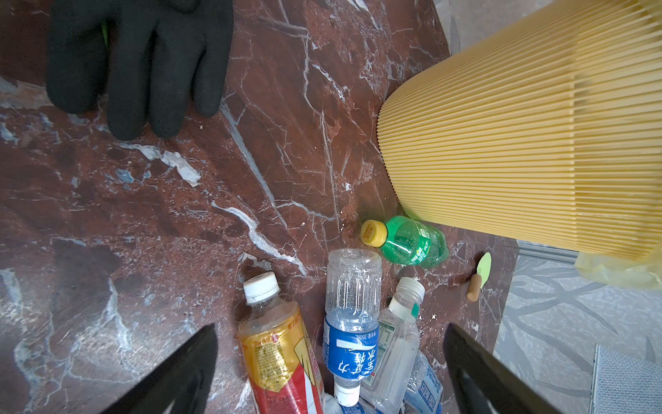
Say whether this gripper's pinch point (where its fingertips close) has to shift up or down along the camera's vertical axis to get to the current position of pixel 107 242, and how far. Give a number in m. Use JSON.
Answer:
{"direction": "up", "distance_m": 0.027}

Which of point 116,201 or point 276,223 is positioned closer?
point 116,201

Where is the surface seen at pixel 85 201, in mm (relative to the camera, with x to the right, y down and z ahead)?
(-168, -3, 159)

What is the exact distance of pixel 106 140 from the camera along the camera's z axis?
164 mm

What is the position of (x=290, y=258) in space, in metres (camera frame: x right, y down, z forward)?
(-0.044, 0.054, 0.259)

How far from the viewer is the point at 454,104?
0.244 metres

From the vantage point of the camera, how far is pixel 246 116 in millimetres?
222

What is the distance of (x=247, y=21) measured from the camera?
21.8cm

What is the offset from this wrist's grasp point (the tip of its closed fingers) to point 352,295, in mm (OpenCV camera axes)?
(25, 38, 155)

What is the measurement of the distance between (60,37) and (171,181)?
0.095 meters

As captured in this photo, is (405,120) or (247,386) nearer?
(247,386)

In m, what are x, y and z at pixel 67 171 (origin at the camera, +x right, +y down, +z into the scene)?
(-0.174, -0.021, 0.154)

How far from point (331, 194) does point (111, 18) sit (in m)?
0.223

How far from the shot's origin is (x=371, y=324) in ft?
0.839

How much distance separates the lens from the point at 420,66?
1.283 ft

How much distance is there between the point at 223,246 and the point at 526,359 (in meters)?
0.906

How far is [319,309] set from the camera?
0.287m

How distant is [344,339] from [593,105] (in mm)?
274

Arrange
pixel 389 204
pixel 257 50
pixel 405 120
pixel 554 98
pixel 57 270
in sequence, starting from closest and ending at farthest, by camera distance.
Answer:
1. pixel 57 270
2. pixel 554 98
3. pixel 257 50
4. pixel 405 120
5. pixel 389 204

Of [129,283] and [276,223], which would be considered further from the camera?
[276,223]

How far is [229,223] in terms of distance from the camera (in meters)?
0.217

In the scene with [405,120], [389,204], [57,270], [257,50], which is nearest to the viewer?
[57,270]

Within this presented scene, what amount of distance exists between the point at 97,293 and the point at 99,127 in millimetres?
109

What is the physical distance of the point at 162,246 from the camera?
0.613 ft

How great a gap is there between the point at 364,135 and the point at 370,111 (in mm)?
34

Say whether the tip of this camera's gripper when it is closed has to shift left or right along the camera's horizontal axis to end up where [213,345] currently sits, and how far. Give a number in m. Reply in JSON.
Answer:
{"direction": "left", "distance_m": 0.046}

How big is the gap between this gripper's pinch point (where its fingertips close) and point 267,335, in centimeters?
12.3
